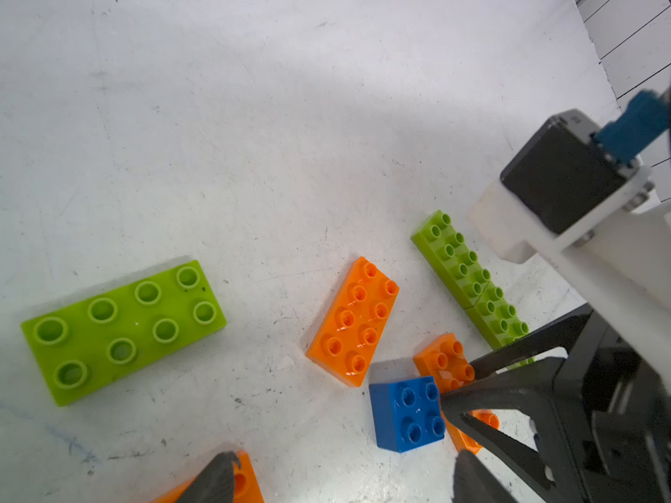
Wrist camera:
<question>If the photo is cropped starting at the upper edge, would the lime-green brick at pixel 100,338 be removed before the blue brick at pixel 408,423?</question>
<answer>Yes</answer>
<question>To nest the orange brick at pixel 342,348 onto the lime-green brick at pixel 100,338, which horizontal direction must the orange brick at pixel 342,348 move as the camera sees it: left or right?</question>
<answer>Left</answer>
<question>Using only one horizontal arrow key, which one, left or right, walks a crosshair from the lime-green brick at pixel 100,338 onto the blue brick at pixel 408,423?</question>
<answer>Right</answer>
